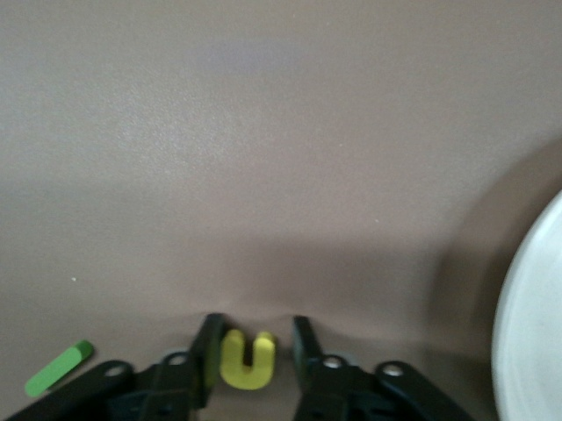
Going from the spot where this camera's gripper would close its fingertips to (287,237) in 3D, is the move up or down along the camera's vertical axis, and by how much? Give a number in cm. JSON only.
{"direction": "up", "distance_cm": 4.8}

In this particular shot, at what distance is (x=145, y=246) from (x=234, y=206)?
0.046 m

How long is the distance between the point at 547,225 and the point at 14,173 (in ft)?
0.754

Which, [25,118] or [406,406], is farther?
[25,118]

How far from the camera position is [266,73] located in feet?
0.506

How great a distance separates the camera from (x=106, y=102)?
157mm

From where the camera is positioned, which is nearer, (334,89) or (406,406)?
(406,406)

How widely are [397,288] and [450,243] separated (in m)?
0.031

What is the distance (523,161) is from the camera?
0.492 ft

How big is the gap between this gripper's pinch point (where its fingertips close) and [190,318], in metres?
0.035

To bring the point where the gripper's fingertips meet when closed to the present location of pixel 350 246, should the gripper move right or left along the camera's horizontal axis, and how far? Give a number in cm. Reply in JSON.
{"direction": "right", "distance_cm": 4.1}

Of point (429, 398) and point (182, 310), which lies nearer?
point (429, 398)

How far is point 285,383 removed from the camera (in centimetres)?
15.7

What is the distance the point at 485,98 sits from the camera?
0.151m

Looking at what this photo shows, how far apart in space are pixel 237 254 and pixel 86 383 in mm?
74

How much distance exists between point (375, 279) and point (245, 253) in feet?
0.198

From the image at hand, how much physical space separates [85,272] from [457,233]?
0.173 meters

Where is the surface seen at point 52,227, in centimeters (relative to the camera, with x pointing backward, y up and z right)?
(-15.9, -0.7, -10.9)

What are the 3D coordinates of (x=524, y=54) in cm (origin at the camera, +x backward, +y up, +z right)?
(-15.0, 7.0, 10.7)

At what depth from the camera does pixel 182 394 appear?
0.312 ft

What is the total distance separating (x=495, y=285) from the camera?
151 mm

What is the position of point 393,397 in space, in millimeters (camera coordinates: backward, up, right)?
(-99, -54, 32)

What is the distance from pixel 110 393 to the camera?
0.333 feet

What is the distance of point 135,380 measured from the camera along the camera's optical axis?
113mm

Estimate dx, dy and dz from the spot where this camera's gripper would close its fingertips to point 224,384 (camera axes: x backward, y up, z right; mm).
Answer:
(6, -21, -17)
